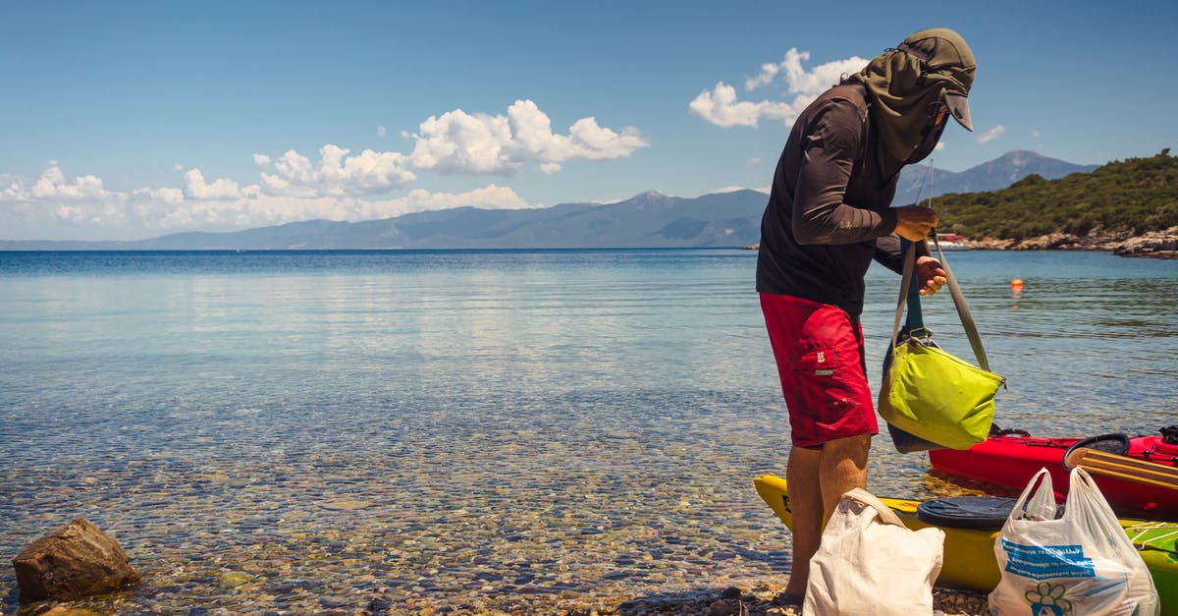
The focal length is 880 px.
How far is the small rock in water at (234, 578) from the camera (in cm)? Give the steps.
Edge pixels: (218, 578), (253, 578)
True size ≈ 20.7 cm
Size in the image = 253 - 218 = 35 px
Depth = focal length * true size / size in the image = 880 * 20.7 / 35 = 520.5 cm
